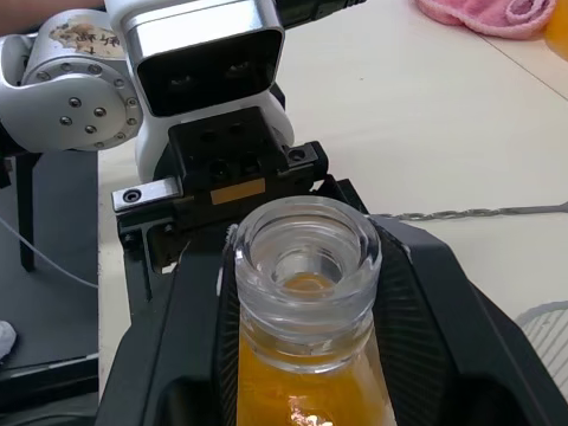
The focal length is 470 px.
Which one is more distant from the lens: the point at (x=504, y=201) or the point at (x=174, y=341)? the point at (x=504, y=201)
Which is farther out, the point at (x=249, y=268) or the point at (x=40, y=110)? the point at (x=40, y=110)
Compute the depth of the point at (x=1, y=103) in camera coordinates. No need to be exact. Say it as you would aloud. eight inches
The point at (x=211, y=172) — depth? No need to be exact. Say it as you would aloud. six inches
